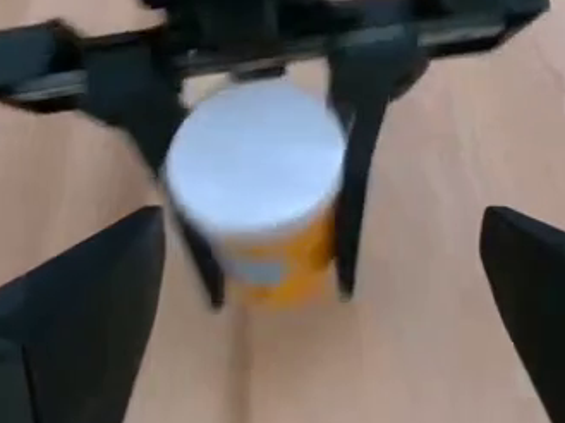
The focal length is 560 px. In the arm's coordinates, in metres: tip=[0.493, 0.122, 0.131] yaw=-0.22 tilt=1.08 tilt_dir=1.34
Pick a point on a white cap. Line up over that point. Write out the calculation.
White cap: pixel (253, 172)
Where the gripper would land: (289, 417)
Offset right in the image ≈ -0.014 m
Offset up in the image ≈ 0.023 m
Image right, in the arm's axes = (cos(yaw), sin(yaw)) = (cos(-0.22), sin(-0.22)) = (0.976, -0.218)
Image up, in the arm's axes = (-sin(yaw), cos(yaw)) = (0.218, 0.976)
Move = offset right × image right + offset up × image up = -0.014 × (0.976, -0.218) + 0.023 × (0.218, 0.976) = (-0.009, 0.025) m
Goal = tip + move = (0.493, 0.122) + (-0.009, 0.025) = (0.484, 0.147) m
Distance to move = √((-0.009)² + 0.025²) = 0.027 m
Lined up to begin with (within 0.02 m)? 0.027 ≥ 0.02, so no
